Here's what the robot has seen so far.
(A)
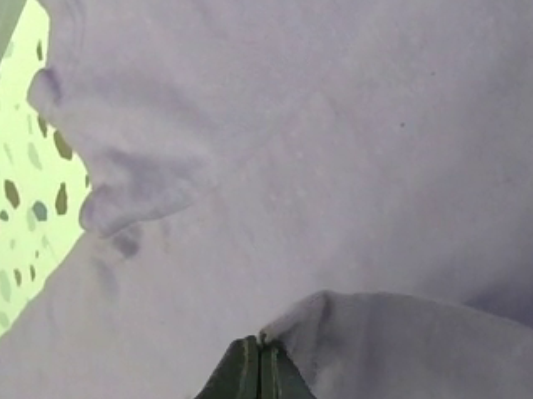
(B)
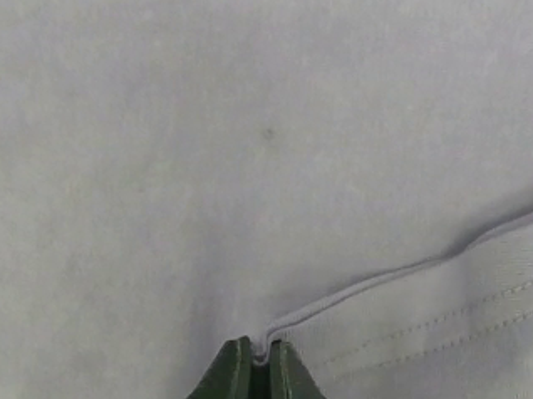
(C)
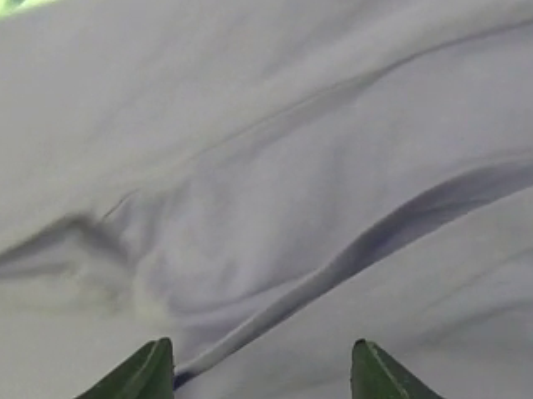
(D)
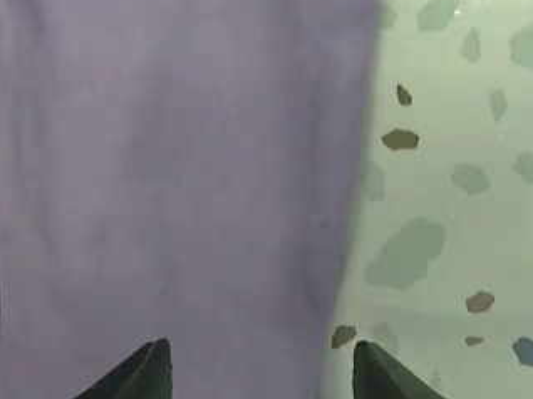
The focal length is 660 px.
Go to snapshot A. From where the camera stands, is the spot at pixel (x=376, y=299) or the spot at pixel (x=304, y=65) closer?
spot at pixel (x=376, y=299)
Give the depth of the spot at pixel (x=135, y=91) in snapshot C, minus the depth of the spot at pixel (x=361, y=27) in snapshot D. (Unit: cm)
7.9
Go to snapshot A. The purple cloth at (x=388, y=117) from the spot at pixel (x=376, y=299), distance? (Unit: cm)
5.6
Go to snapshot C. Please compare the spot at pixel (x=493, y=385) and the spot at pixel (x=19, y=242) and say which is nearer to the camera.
spot at pixel (x=493, y=385)
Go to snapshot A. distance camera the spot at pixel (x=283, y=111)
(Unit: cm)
23.5
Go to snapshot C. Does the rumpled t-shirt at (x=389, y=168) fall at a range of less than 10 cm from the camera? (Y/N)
N
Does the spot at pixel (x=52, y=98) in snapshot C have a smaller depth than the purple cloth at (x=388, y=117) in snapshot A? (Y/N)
N
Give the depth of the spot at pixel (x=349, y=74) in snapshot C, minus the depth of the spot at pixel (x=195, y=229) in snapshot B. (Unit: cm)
7.6
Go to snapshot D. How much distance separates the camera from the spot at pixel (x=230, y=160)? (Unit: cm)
21.0
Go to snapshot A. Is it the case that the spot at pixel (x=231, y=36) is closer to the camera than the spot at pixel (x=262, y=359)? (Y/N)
N
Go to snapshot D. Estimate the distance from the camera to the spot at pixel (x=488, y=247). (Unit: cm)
19.1
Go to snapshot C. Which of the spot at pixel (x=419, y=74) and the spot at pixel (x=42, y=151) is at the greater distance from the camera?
spot at pixel (x=42, y=151)
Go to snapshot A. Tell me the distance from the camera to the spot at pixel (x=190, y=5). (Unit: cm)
26.2
